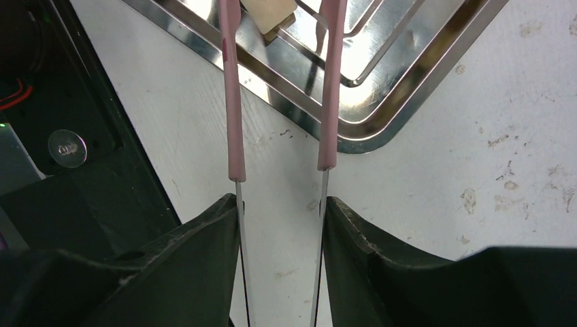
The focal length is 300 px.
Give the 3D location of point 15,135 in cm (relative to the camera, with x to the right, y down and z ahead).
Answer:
(-21.0, -2.1, 22.6)

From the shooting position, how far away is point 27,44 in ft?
0.61

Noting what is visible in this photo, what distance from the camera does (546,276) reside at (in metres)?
0.03

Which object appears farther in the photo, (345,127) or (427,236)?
(427,236)

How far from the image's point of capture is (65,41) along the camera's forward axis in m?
0.20

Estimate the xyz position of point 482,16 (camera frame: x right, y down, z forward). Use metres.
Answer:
(0.126, -0.094, 0.186)

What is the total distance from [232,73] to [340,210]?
0.07 metres

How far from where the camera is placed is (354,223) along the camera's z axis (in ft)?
0.33

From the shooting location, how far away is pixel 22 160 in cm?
23.3

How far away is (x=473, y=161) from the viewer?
22.2 centimetres

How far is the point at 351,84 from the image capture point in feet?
0.69

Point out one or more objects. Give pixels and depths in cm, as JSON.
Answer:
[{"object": "tweezers", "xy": [233, 102], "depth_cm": 12.6}]

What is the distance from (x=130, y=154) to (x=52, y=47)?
3.50 inches

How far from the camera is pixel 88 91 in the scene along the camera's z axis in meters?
0.21

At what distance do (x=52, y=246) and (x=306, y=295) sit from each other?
0.738ft

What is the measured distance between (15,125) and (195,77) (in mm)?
145

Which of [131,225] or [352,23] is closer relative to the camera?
[352,23]

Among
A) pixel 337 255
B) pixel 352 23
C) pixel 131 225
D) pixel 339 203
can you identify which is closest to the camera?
pixel 337 255
